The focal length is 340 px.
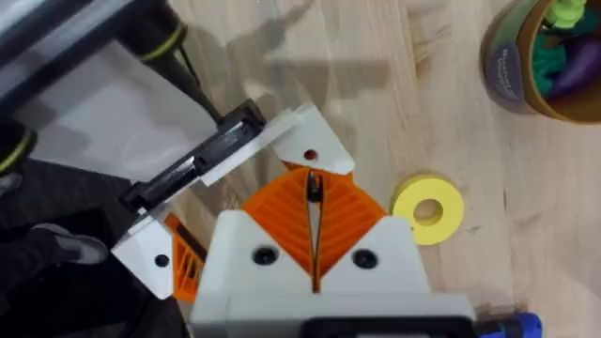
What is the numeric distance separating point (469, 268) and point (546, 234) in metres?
0.11

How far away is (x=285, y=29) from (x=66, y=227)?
1290 millimetres

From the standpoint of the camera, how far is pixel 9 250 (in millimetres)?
1042

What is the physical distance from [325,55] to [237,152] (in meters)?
0.22

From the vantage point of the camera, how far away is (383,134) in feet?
1.35

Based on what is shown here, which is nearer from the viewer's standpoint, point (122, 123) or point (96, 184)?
point (122, 123)

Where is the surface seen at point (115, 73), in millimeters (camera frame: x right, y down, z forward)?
(-73, -35, 132)

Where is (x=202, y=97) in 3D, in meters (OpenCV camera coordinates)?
(-0.067, -0.044, 0.225)

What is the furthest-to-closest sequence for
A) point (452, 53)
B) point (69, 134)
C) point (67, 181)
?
point (67, 181)
point (452, 53)
point (69, 134)

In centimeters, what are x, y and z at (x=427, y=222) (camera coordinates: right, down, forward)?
(15.5, 7.4, 43.3)

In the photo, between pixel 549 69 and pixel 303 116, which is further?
pixel 549 69

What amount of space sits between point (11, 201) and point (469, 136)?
1.49m

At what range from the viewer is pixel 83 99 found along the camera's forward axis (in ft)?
0.42

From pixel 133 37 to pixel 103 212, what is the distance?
1.36 m

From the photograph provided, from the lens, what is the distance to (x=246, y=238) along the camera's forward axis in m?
0.14

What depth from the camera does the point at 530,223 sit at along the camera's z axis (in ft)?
1.47

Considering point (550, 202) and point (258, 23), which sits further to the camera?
point (550, 202)

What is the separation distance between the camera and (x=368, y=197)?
17.1 centimetres

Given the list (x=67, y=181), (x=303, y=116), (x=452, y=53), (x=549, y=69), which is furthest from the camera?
(x=67, y=181)

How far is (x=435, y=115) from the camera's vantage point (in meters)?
0.41

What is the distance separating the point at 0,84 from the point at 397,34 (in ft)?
1.20

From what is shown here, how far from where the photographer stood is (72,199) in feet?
4.05

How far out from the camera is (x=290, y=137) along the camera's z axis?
22.6cm
